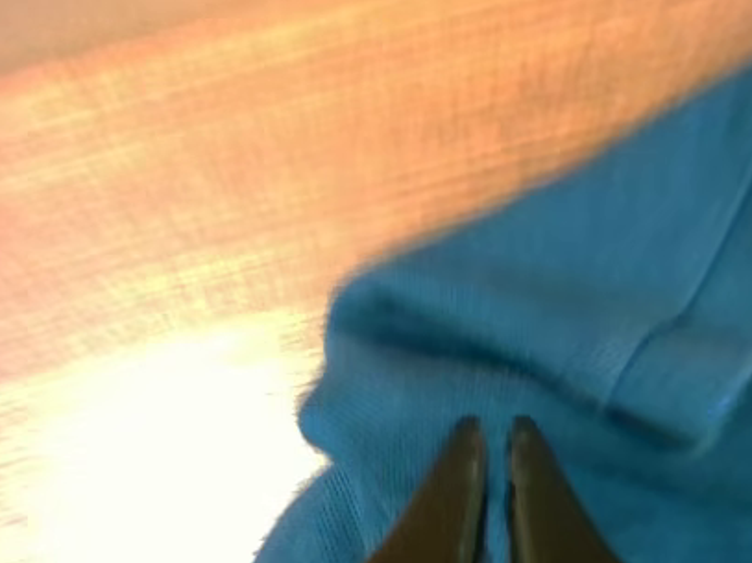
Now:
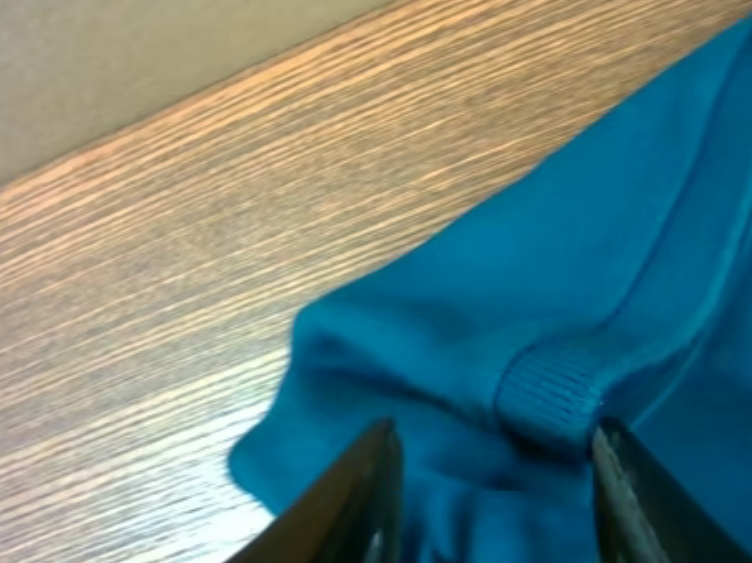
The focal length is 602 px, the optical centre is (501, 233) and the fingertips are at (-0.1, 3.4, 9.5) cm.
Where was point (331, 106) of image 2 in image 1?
[373, 67]
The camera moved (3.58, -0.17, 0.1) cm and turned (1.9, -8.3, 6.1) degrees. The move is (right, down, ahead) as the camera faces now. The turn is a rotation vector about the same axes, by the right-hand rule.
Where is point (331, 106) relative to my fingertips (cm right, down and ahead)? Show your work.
Match in image 1: (373, 67)
Lens distortion: small
With the camera's turn undone = (373, 67) rotated by (-1.9, 8.3, -6.1) degrees = (447, 101)
Disparity in x = 447 - 331 = 116 px
Pixels from centre = 447 - 501 = -54 px
Depth = (focal length * move right - pixels from centre * move ahead) / disparity = (602 * 3.58 - (-54) * 0.1) / 116 = (2155.16 - (-5.4)) / 116 = 2160.56 / 116 = 18.6 cm
Right of the camera = (x - centre x) * depth / focal length = (331 - 501) * 18.6 / 602 = -5.3 cm
Down from the camera = (y - centre y) * depth / focal length = (106 - 233) * 18.6 / 602 = -3.9 cm
From the fingertips = (right, down, depth) - fingertips = (-5.3, -3.9, 18.6) - (-0.1, 3.4, 9.5) = (-5.2, -7.3, 9.1) cm
Between the fingers? no
